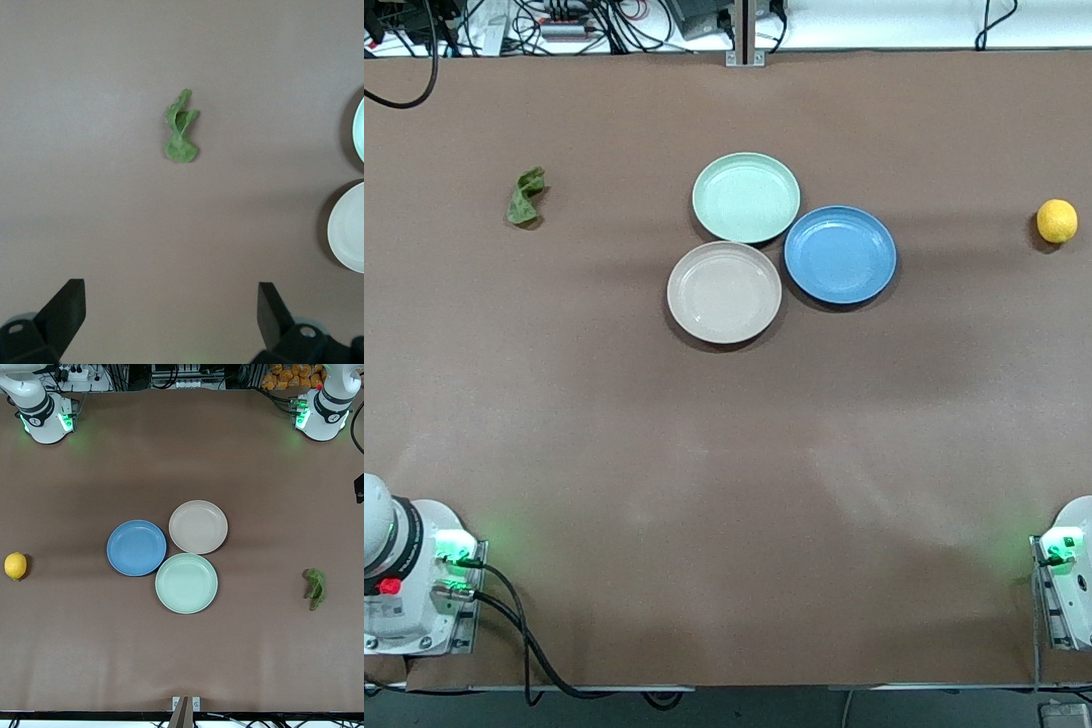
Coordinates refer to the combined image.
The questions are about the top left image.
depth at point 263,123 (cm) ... 55.8
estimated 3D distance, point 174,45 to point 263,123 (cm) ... 21.9
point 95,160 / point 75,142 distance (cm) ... 5.2
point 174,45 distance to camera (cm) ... 54.1
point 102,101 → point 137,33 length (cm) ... 14.0
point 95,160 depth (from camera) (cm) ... 58.7
